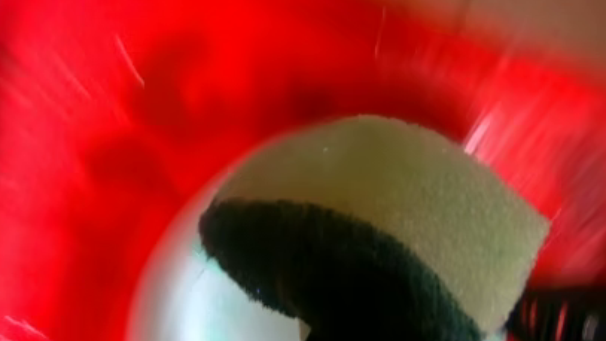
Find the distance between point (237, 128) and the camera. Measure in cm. 19.2 cm
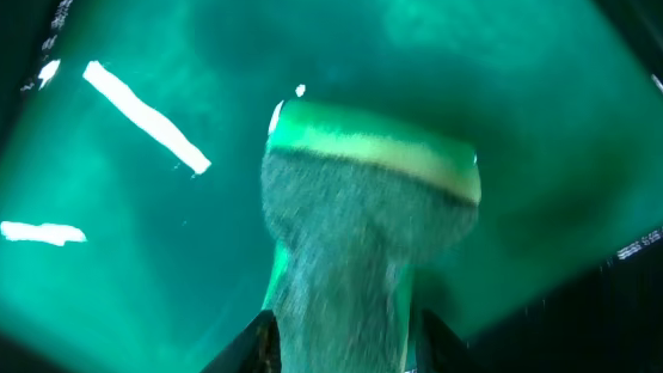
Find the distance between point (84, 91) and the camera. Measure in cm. 12.6 cm
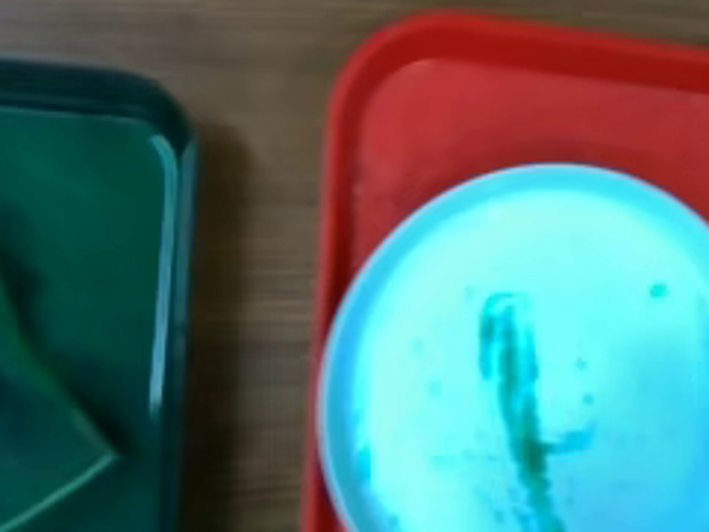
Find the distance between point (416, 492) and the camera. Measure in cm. 36.7 cm
